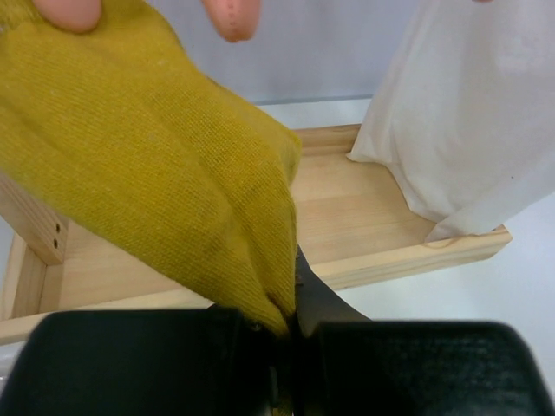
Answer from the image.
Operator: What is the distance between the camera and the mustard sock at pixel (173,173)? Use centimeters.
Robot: 6.8 centimetres
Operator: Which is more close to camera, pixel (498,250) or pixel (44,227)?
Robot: Pixel (44,227)
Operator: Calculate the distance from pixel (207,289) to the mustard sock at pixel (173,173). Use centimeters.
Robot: 2.5 centimetres
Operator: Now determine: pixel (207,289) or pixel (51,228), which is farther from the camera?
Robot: Pixel (51,228)
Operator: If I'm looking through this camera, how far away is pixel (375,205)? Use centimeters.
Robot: 49.0 centimetres
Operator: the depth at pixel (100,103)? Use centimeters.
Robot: 6.6 centimetres
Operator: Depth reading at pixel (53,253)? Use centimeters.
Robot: 36.9 centimetres
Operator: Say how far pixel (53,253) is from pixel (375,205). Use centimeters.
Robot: 40.9 centimetres
